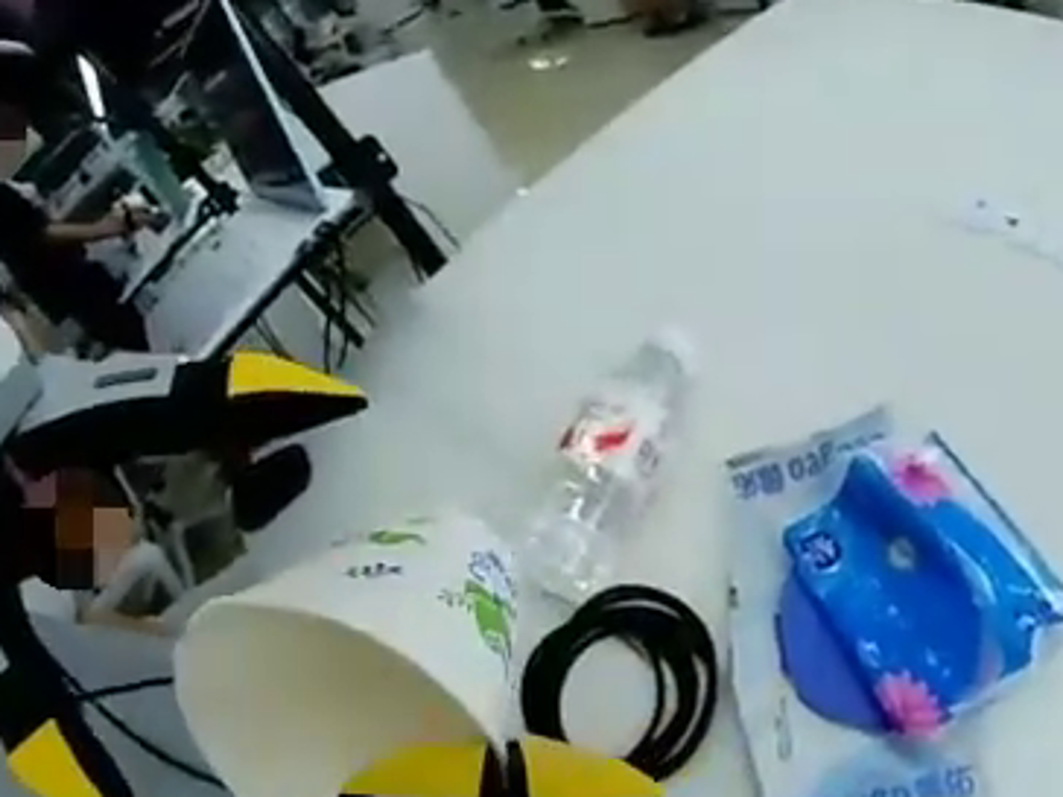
Query: Knock the bottle at 614,448 into the white paper cup: which way does the white paper cup go on camera, left or right?
A. right
B. left
Result: B. left
Query: After turning the picture upside down, would the white paper cup end up nearer the top edge than the bottle at 614,448?
A. yes
B. no
Result: A. yes
Query: Which would be the incorrect pick if the instruction was 'take the one on the left in this view', the white paper cup or the bottle at 614,448?
A. the bottle
B. the white paper cup
Result: A. the bottle
